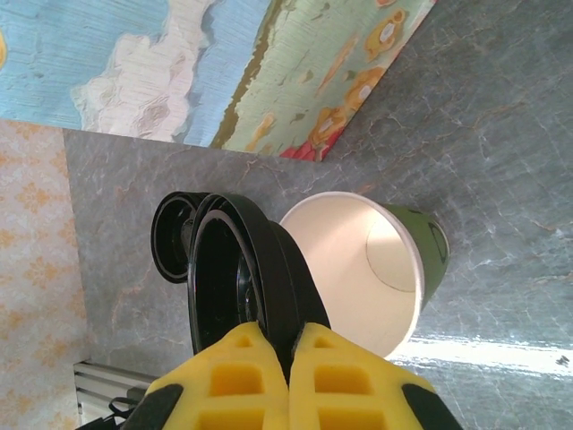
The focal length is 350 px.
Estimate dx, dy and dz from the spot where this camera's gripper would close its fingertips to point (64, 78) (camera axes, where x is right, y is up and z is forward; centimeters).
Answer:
(-8.6, 8.6, 3.7)

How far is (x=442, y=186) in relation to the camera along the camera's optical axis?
245mm

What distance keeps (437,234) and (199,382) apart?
19.3cm

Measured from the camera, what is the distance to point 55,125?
143 mm

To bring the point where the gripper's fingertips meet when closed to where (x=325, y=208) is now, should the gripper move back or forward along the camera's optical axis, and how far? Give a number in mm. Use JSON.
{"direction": "forward", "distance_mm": 103}

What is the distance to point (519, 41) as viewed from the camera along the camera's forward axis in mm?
213

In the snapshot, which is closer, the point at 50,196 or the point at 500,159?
the point at 500,159

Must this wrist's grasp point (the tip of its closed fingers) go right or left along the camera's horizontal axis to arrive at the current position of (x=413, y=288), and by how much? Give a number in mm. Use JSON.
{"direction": "right", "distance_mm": 89}

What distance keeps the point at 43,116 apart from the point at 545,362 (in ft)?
0.976

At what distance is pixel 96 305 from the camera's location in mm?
588

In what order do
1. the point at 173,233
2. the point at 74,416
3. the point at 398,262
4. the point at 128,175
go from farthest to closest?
the point at 74,416
the point at 128,175
the point at 173,233
the point at 398,262

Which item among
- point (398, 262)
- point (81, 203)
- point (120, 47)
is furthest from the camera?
point (81, 203)

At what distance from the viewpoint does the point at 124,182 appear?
0.506 m

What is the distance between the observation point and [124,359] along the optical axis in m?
0.538

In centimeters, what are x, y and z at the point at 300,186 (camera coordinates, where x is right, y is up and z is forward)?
(0.9, 2.3, 31.9)

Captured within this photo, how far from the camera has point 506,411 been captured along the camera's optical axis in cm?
22.8

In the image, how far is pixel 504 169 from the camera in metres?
0.222

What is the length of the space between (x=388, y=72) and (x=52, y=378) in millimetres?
748

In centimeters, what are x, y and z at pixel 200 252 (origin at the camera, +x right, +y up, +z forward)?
(-3.8, -1.7, 14.7)

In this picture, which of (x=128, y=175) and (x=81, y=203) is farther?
(x=81, y=203)

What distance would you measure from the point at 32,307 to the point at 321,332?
733mm

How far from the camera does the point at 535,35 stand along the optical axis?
0.208 meters

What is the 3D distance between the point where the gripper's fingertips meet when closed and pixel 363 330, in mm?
119

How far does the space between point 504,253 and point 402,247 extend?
6.5 centimetres

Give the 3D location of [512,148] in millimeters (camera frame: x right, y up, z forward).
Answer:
(140, 40, 219)

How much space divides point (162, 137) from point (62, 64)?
60 mm
